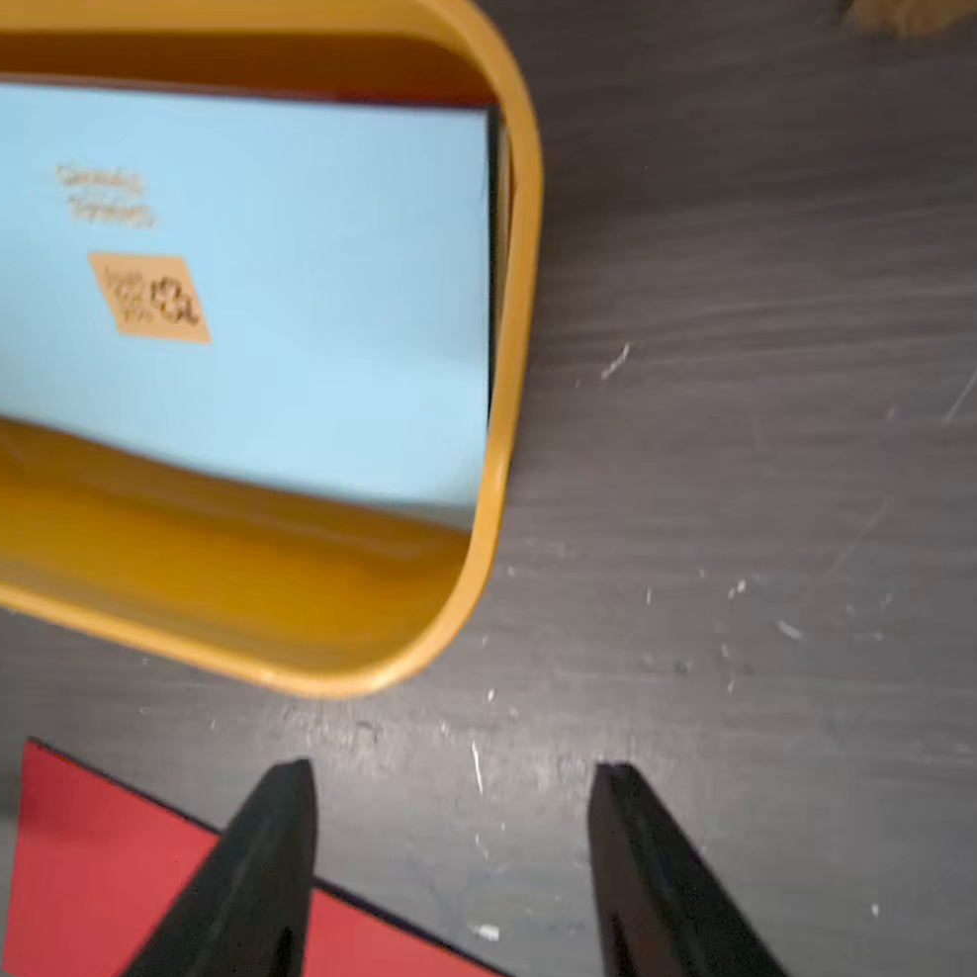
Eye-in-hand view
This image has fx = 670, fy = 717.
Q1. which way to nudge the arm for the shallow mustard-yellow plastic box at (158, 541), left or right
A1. left

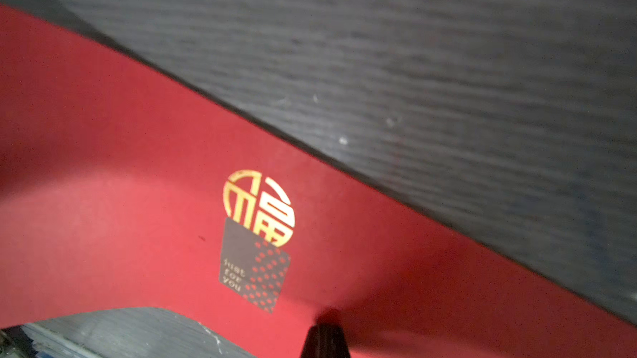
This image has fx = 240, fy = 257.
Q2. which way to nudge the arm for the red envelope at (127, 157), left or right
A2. left

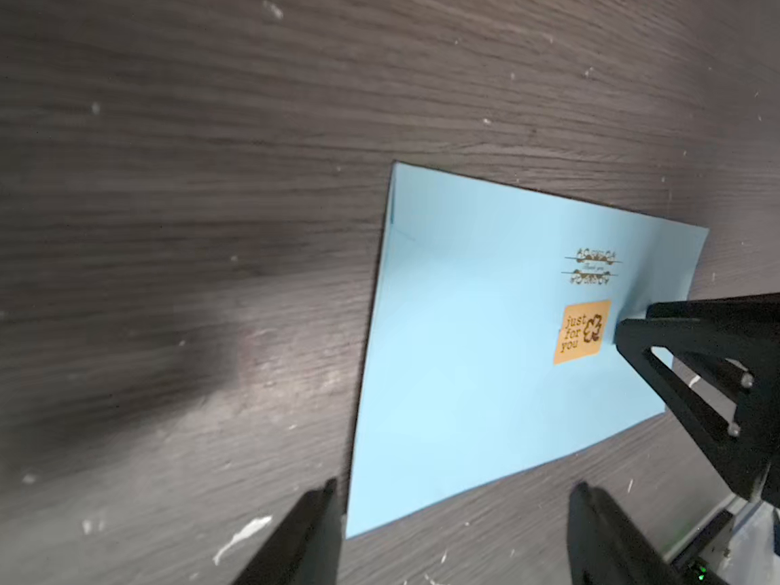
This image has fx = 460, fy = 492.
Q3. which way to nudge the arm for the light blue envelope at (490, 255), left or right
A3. right

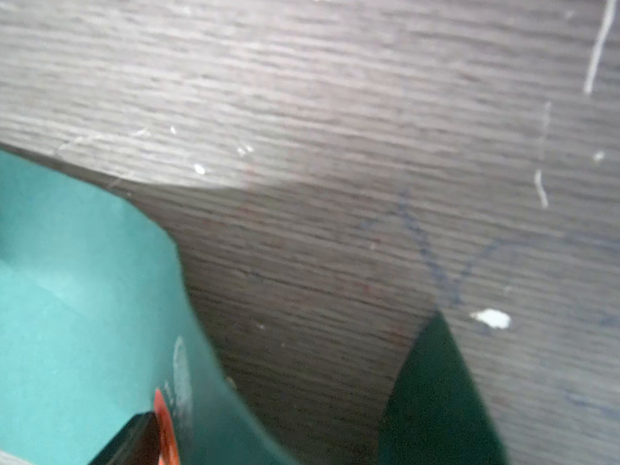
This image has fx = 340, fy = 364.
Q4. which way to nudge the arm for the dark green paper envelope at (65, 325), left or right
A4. left

